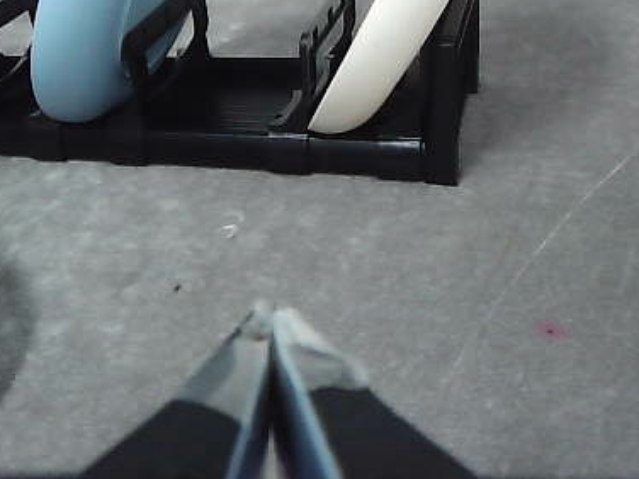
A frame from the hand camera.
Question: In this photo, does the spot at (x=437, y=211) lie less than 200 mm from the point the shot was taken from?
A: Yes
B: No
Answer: B

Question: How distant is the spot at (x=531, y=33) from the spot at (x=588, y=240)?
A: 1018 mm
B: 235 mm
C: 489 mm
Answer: B

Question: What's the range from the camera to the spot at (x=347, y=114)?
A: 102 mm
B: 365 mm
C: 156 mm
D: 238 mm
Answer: B

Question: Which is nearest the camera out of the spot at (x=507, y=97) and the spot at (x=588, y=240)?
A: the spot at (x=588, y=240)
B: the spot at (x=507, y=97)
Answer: A

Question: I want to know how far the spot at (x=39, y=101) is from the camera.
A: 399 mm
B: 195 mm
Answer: A

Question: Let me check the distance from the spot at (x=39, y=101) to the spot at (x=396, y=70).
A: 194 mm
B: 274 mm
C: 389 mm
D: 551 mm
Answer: A

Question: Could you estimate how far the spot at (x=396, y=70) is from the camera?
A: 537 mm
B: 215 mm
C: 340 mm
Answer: C

